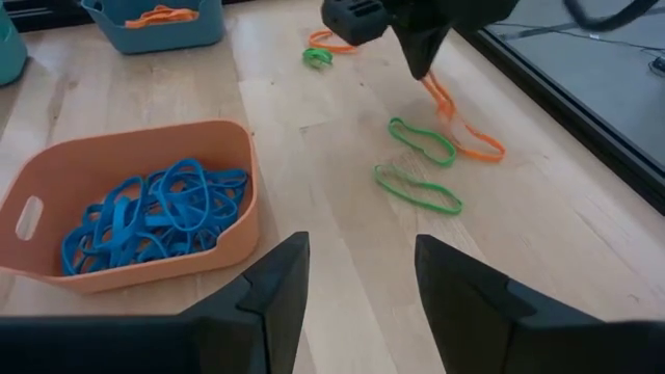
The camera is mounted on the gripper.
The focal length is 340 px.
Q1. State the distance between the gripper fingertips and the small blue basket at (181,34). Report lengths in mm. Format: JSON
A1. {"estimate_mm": 419}

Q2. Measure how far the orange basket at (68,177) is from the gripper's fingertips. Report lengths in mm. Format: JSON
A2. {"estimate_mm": 250}

